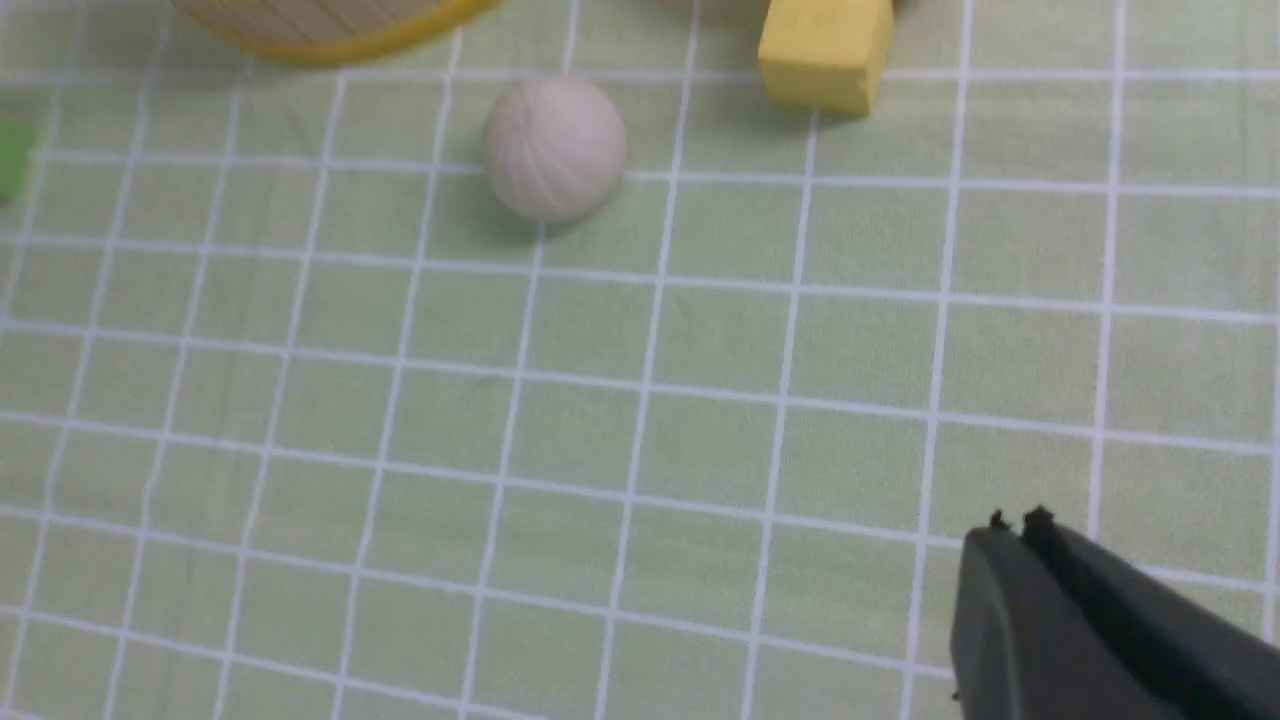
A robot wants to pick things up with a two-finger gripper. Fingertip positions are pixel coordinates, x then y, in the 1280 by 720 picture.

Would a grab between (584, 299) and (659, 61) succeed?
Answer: No

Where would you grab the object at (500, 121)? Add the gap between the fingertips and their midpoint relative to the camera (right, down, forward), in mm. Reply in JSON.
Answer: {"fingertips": [[493, 232], [642, 91]], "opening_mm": 73, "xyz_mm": [-33, -77, 327]}

